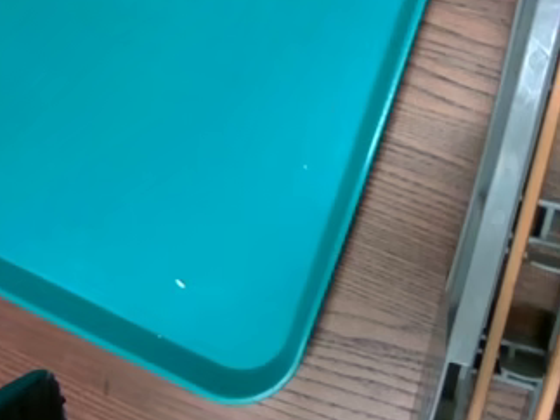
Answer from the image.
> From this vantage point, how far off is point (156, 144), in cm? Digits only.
33.9
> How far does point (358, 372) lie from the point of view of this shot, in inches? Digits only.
12.4
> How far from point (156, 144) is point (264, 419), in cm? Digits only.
17.5
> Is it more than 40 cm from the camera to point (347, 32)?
Nope.
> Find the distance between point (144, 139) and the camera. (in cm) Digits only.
34.1
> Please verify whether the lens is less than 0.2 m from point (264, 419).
Nope.
